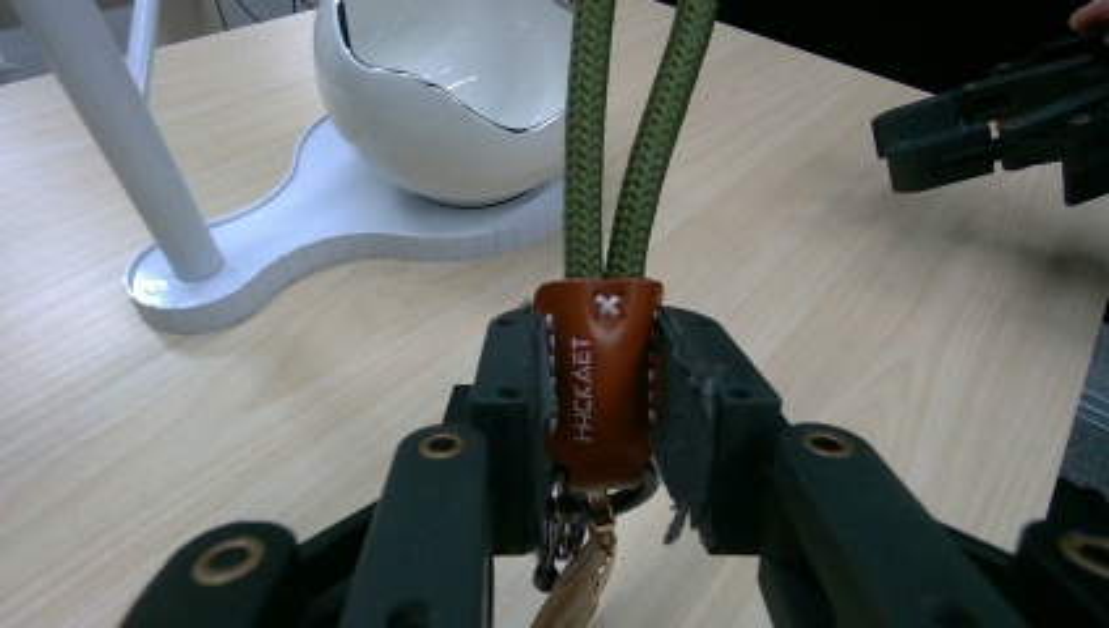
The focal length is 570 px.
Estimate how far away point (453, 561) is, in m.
0.052
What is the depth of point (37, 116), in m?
0.350
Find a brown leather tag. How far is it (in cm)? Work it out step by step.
Location: (597, 310)
Endpoints: (597, 281), (597, 490)
Size in pixels = 490 − 281 = 209 px
Physical size ≈ 3.5 cm
Depth = focal length × physical size / size in pixels = 570 × 3.5 / 209 = 9.5 cm
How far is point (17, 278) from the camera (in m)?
0.254
